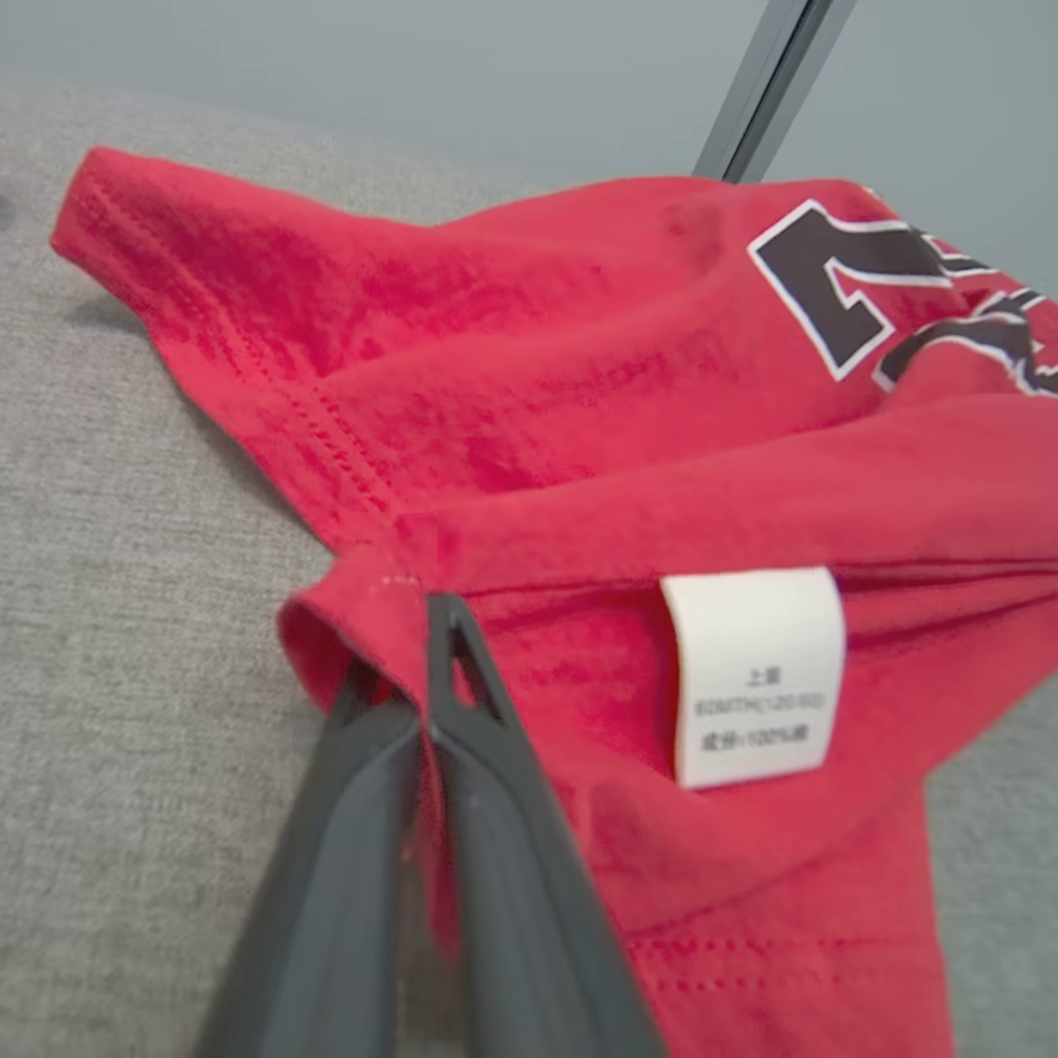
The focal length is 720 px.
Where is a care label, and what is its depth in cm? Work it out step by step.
Position in the image: (756, 678)
Opposite edges: (750, 572), (767, 777)
Apparent size = √((767 - 750)² + (777 - 572)²) = 206 px
True size ≈ 3.2 cm
Distance = focal length · true size / apparent size = 720 · 3.2 / 206 = 11.2 cm
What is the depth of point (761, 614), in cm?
10.7
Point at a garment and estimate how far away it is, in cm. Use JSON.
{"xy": [557, 368], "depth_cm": 14.7}
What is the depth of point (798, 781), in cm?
11.1
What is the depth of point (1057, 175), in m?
0.604
